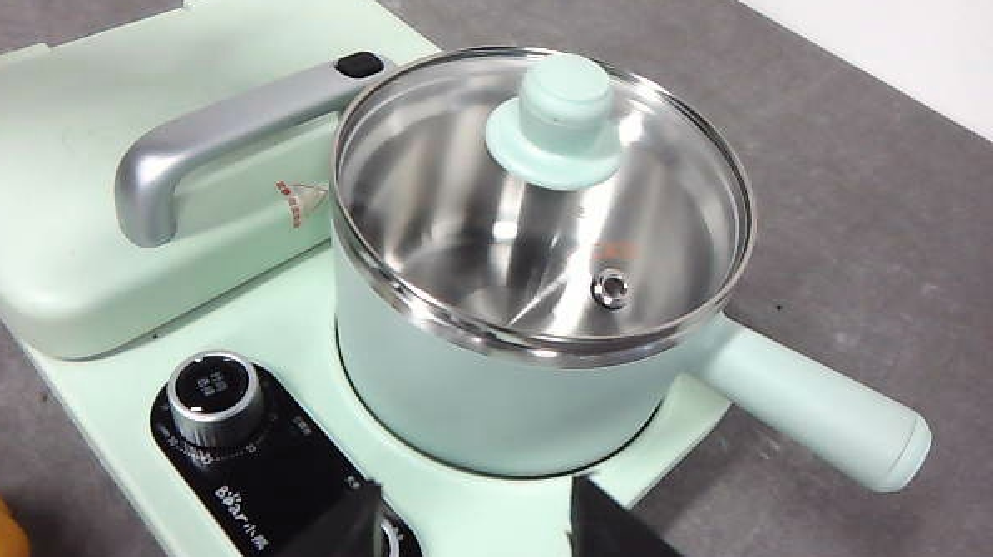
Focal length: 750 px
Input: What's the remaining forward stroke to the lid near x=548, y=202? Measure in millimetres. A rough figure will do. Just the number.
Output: 160
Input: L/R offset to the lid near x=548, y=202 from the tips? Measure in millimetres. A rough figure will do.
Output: 26 right
